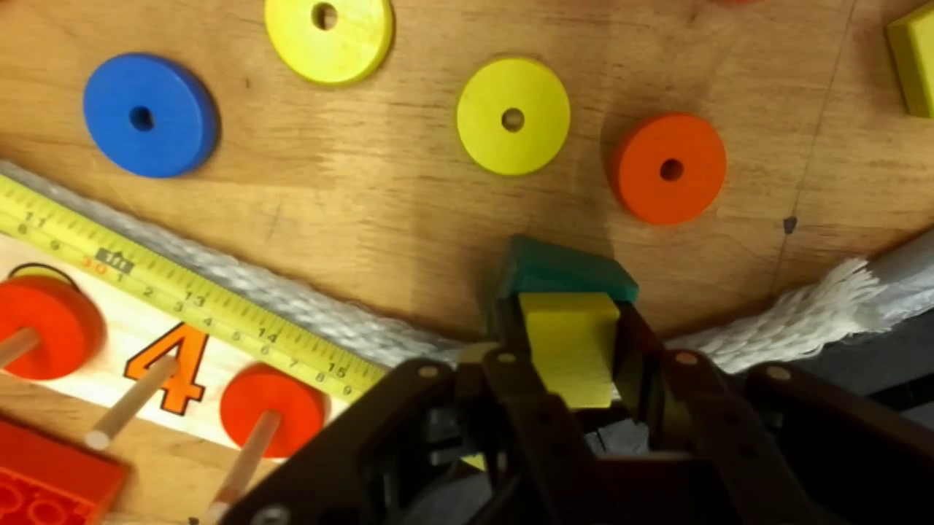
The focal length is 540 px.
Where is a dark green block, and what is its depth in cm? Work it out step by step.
Position in the image: (562, 268)
Edge pixels: (503, 266), (626, 272)
Size in pixels = √((626 − 503)² + (272 − 266)²) = 123 px
Physical size ≈ 4.1 cm
Distance from the camera = focal length × physical size ÷ size in pixels = 540 × 4.1 ÷ 123 = 18.0 cm
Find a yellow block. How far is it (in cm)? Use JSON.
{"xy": [573, 350], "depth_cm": 15.5}
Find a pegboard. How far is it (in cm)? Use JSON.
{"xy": [120, 315], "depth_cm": 18.8}
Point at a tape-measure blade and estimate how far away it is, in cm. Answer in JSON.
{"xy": [182, 291], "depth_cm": 17.3}
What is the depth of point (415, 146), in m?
0.180
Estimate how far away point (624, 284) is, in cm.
16.9
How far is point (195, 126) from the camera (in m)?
0.169
